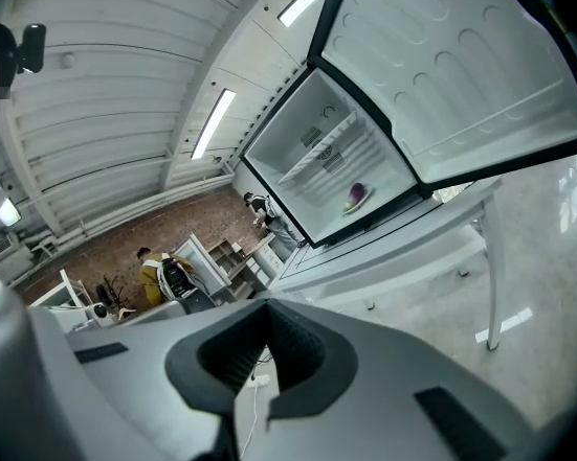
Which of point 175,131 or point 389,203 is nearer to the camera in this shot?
point 389,203

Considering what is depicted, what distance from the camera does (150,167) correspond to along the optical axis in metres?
1.914

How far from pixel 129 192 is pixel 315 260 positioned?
3.191 metres

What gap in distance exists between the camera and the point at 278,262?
321.1cm

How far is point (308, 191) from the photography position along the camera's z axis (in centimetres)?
71.3

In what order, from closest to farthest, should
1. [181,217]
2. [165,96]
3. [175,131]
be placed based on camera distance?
[165,96], [175,131], [181,217]

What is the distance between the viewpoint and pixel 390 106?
25.5cm

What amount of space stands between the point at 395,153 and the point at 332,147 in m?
0.291

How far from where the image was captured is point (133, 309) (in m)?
1.597

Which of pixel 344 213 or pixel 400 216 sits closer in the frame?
pixel 400 216

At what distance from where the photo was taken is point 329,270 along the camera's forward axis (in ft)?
1.536

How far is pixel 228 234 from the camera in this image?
3.405 m

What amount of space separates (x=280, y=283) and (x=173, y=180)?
10.740ft

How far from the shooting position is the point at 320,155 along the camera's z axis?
620 mm

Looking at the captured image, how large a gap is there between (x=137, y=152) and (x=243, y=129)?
219.4 centimetres

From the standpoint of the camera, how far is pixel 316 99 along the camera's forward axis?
0.451 m

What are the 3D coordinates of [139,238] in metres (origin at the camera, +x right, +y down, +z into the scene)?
(-2.612, 0.170, 2.104)

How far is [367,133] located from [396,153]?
20.7 centimetres

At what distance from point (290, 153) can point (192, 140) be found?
2.502m

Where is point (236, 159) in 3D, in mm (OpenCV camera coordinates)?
(-1289, -1795, 3611)

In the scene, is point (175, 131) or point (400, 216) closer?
point (400, 216)

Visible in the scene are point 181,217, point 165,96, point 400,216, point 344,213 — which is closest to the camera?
point 400,216

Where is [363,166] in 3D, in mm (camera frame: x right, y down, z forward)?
(303, -250, 580)
